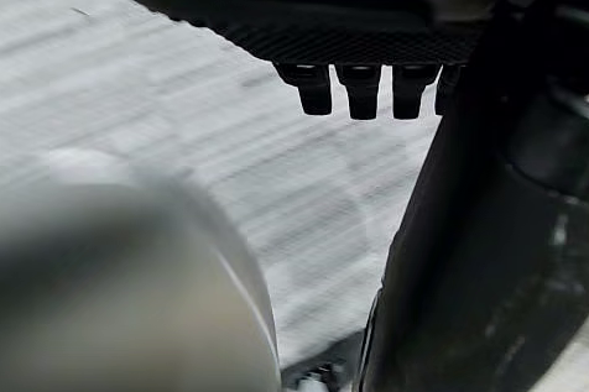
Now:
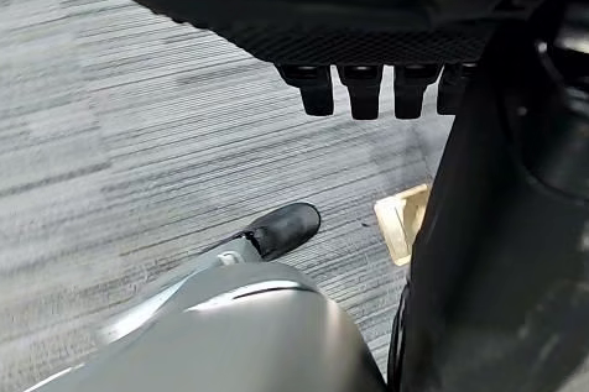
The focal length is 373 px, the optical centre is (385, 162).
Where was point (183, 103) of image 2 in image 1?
[249, 104]
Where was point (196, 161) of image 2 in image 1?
[269, 156]
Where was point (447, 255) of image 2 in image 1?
on the gripper
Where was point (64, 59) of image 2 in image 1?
[135, 77]
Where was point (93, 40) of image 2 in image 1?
[158, 56]
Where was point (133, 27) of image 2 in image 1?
[192, 41]
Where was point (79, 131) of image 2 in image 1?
[161, 140]
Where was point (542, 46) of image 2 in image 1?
on the gripper
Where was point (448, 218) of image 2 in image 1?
on the gripper
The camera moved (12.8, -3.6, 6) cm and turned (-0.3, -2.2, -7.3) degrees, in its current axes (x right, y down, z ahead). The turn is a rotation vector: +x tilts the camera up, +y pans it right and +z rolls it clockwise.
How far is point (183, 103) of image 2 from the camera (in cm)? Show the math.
Match in image 1: (249, 104)
Lens distortion: small
Without the rotation = (249, 104) rotated by (0.3, 2.2, 7.3) degrees = (273, 87)
Parallax in x = 273 - 183 = 90 px
Pixels from centre = 273 - 385 = -112 px
Depth = (focal length * move right - pixels from centre * move ahead) / parallax = (373 * 12.8 - (-112) * 6) / 90 = (4774.4 - (-672)) / 90 = 5446.4 / 90 = 60.5 cm
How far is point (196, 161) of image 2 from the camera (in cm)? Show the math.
Match in image 1: (269, 156)
Lens distortion: small
Without the rotation = (269, 156) rotated by (0.3, 2.2, 7.3) degrees = (286, 141)
Parallax in x = 286 - 196 = 90 px
Pixels from centre = 286 - 385 = -99 px
Depth = (focal length * move right - pixels from centre * move ahead) / parallax = (373 * 12.8 - (-99) * 6) / 90 = (4774.4 - (-594)) / 90 = 5368.4 / 90 = 59.6 cm
